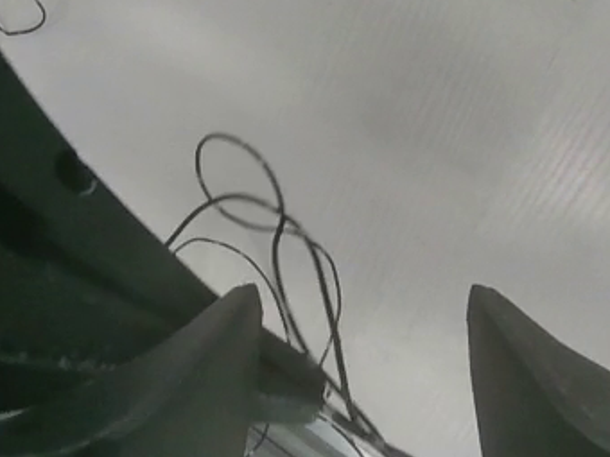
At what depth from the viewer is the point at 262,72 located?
350 millimetres

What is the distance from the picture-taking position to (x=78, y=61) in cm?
40.2

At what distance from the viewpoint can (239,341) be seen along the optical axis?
5.13 inches

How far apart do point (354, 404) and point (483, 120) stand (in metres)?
0.146

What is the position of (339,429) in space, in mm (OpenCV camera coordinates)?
(17, 98, 339)

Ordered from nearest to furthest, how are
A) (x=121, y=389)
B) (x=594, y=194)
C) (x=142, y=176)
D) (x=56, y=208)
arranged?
1. (x=121, y=389)
2. (x=56, y=208)
3. (x=594, y=194)
4. (x=142, y=176)

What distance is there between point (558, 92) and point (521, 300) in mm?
90

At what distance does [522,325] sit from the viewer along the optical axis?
0.384 feet

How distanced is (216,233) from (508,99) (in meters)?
0.161

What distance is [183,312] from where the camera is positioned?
0.147m

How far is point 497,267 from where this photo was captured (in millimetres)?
302

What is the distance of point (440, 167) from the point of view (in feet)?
1.023

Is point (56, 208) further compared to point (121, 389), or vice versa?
point (56, 208)

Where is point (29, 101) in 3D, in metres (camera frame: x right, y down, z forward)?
(-0.048, -0.022, 0.127)

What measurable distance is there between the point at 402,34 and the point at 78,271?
0.742 ft

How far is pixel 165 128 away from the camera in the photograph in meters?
0.377

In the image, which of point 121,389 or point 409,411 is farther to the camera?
point 409,411

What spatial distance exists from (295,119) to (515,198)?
11.4 centimetres

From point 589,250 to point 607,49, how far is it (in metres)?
0.083

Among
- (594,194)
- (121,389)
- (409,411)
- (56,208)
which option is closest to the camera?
(121,389)

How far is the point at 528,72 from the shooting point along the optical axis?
29.3cm

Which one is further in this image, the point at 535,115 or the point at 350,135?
the point at 350,135

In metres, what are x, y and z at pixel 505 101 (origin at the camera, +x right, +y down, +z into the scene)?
(0.087, -0.055, 0.298)
